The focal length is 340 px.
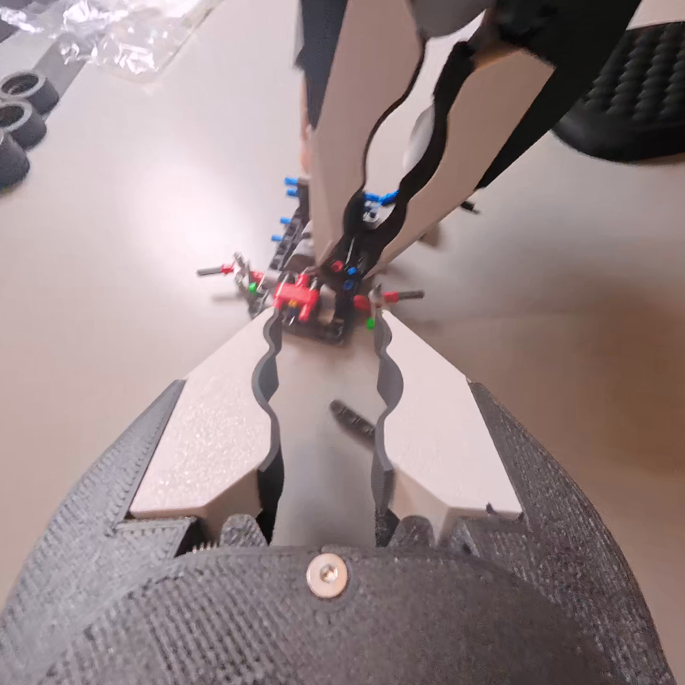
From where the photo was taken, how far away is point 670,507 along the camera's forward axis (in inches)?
6.34

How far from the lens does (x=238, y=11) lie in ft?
1.125

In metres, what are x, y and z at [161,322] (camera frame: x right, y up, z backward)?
(-0.109, 0.012, -0.198)

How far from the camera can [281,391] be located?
0.182m

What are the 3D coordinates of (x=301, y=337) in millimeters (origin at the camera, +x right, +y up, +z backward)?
(-24, 3, -195)

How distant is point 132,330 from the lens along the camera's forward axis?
7.71 inches

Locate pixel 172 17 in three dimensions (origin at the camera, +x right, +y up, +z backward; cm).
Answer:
(-16.7, 31.7, -32.5)

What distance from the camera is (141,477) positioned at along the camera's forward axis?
66 mm

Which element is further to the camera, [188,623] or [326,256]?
[326,256]

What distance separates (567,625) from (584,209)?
263 millimetres

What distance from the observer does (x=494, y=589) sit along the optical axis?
0.162 feet

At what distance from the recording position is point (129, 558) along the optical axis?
0.054m

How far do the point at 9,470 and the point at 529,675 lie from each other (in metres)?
0.227

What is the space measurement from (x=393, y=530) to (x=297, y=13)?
44.6 centimetres

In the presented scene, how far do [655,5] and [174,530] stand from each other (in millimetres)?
552

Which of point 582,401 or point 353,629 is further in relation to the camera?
point 582,401

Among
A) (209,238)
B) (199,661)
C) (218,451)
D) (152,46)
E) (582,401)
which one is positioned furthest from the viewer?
(152,46)

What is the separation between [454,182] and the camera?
131mm

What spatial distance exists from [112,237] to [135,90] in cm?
16.6

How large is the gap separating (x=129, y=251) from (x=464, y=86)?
0.698 ft

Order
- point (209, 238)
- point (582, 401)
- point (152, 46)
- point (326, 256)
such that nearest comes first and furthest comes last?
1. point (326, 256)
2. point (582, 401)
3. point (209, 238)
4. point (152, 46)

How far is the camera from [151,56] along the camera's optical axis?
0.306 m

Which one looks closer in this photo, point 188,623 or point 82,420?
point 188,623
